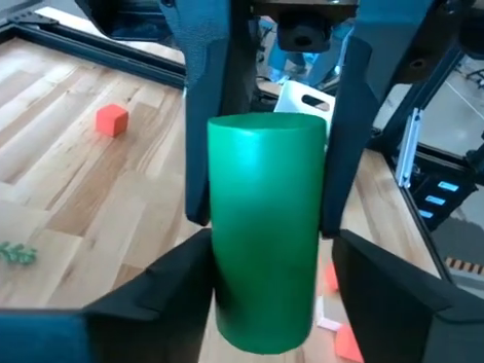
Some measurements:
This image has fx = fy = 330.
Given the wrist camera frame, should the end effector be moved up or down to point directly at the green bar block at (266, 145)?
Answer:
Up, in its own frame.
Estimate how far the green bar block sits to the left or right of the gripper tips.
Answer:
6 millimeters to the left or so.
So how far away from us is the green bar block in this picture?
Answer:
Approximately 72 millimeters.
